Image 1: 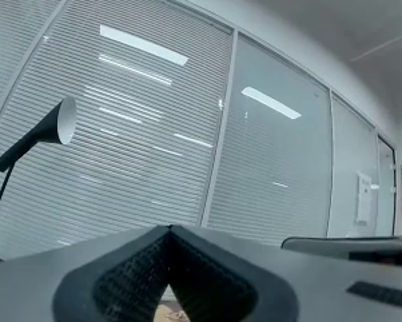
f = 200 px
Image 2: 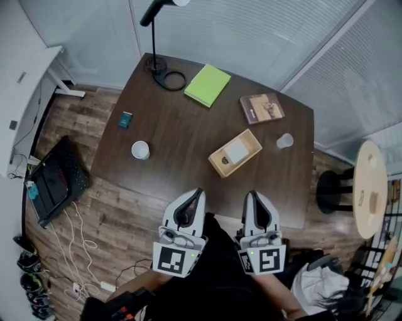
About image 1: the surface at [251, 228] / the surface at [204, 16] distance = 135 centimeters.
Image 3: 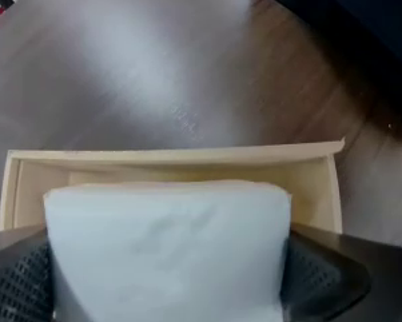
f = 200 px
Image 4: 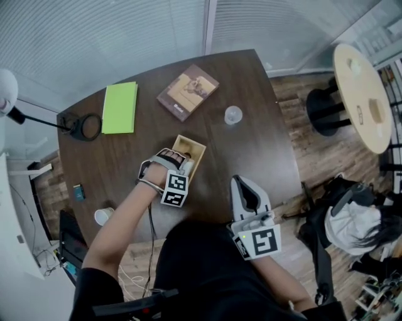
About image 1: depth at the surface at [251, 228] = 113 centimeters.
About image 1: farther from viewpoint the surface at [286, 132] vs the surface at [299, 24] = The surface at [299, 24].
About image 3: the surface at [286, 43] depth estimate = 21 centimeters.
